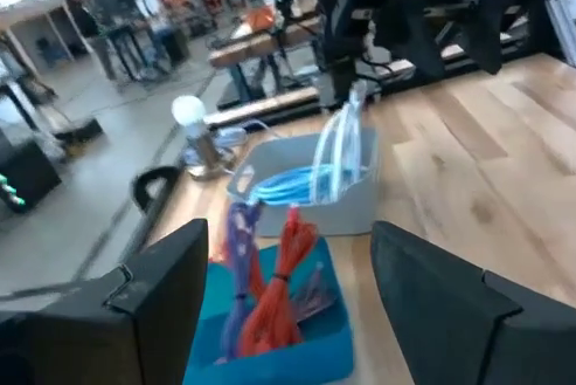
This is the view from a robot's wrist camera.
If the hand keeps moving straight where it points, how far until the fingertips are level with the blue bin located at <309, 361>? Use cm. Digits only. 13.9
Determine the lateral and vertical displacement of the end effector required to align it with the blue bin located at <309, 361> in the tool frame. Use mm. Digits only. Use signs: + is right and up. (+27, -187)
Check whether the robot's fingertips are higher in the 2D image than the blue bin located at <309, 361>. yes
